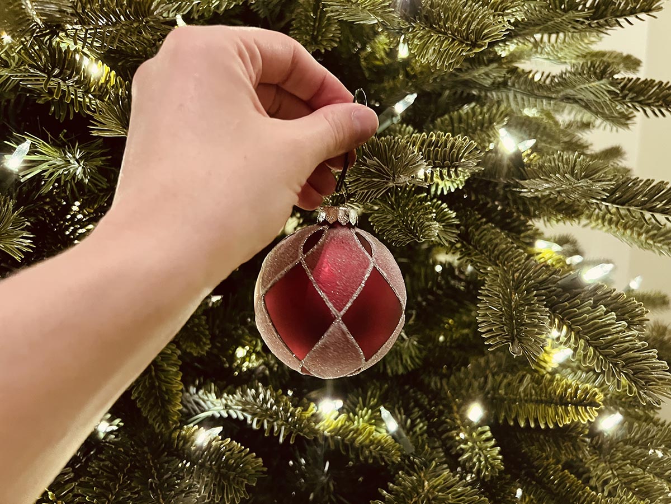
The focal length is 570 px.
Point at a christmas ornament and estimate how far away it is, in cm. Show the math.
Location: (329, 298)
Edge pixels: (322, 377), (339, 208)
Size in the image = √((339 - 322)² + (377 - 208)²) = 170 px
Real size ≈ 7.6 cm
Distance = focal length · real size / size in the image = 570 · 7.6 / 170 = 25.5 cm
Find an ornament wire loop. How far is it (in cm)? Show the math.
Location: (348, 154)
Edge pixels: (345, 200), (361, 88)
Size in the image = √((361 - 345)² + (200 - 88)²) = 113 px
Real size ≈ 5.5 cm
Distance = focal length · real size / size in the image = 570 · 5.5 / 113 = 27.7 cm
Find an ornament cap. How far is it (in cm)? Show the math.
Location: (338, 215)
Edge pixels: (316, 214), (358, 216)
Size in the image = √((358 - 316)² + (216 - 214)²) = 42 px
Real size ≈ 2.0 cm
Distance = focal length · real size / size in the image = 570 · 2.0 / 42 = 27.1 cm
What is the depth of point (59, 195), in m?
0.323
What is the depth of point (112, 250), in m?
0.200
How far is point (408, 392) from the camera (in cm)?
36.3
